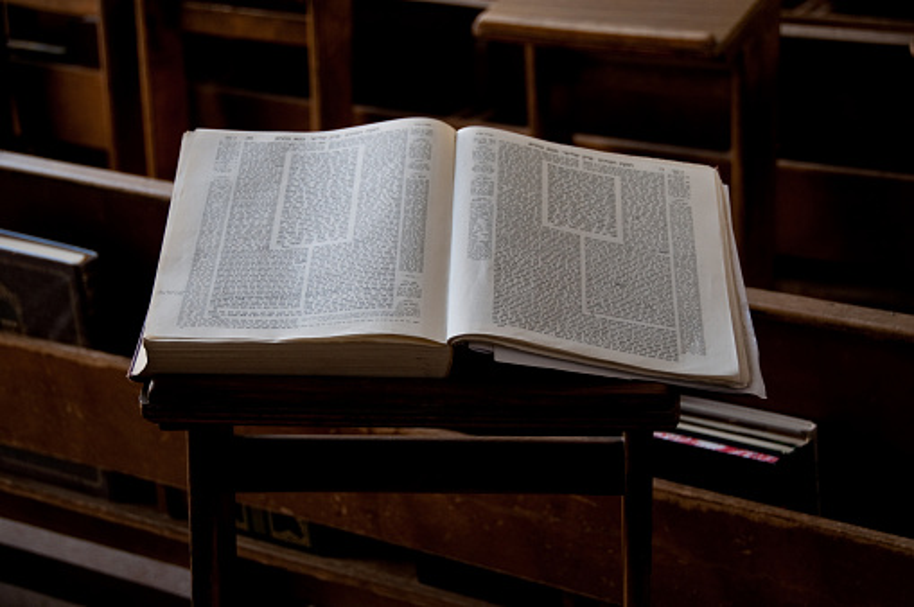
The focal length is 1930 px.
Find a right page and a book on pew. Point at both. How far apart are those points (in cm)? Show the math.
Right page: at (597, 261), depth ≈ 163.4 cm
Book on pew: at (444, 259), depth ≈ 160.0 cm
Difference in the image plane ≈ 12.9 cm
Depth difference = 163.4 − 160.0 = 3.4 cm
Total distance = √(difference in the image plane² + depth difference²) = √(12.9² + 3.4²) = 13.3 cm
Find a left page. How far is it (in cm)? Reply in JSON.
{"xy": [306, 234], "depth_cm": 164.3}
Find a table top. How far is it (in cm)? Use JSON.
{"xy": [415, 403], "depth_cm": 154.3}
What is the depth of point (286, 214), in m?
1.665
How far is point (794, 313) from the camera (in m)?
2.011
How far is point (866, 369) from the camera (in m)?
2.030
